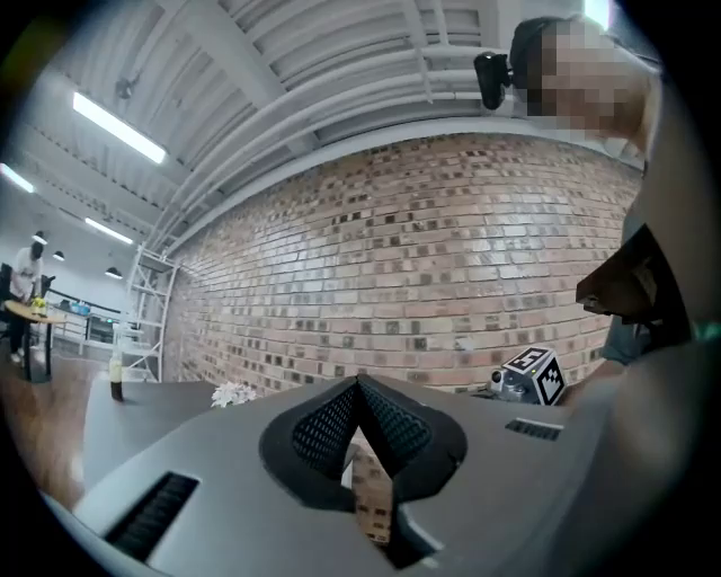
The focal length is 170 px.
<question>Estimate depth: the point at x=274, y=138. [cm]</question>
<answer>approximately 106.5 cm</answer>
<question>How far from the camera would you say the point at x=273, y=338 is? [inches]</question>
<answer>approximately 31.6 in</answer>
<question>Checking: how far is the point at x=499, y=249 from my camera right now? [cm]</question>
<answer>approximately 55.9 cm</answer>
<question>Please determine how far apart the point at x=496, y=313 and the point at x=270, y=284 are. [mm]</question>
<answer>approximately 1083 mm</answer>
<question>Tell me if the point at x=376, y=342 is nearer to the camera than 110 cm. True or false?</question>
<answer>true</answer>
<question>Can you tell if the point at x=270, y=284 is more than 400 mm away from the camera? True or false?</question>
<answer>true</answer>
